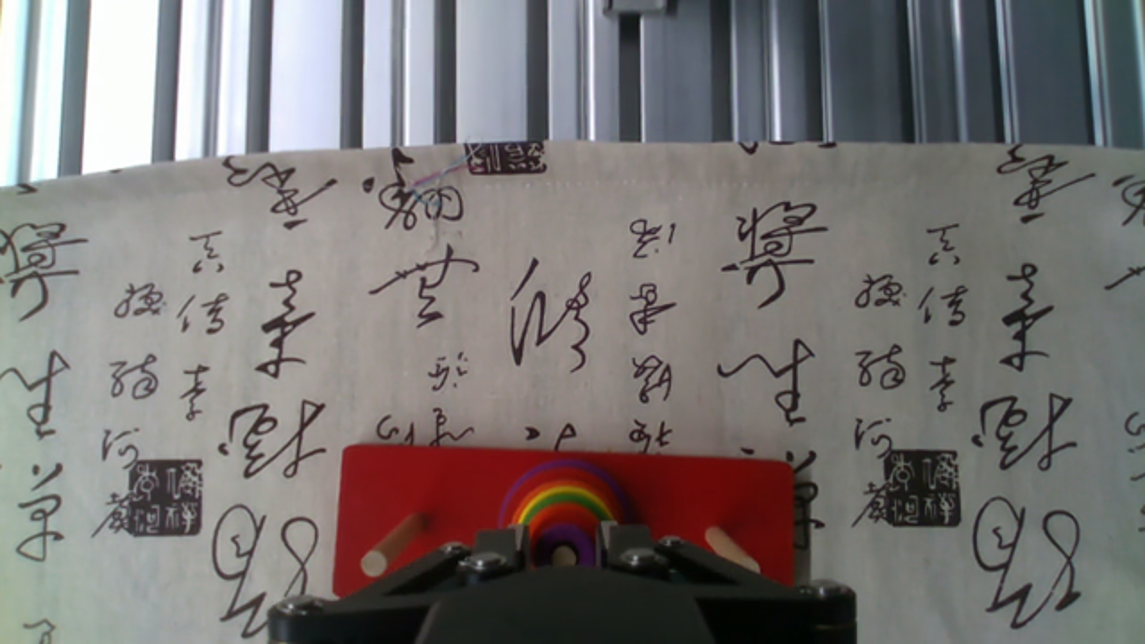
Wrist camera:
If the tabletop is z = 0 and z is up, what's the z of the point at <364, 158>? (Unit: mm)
Its height is 19 millimeters.
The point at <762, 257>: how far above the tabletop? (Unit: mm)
Its height is 0 millimeters.
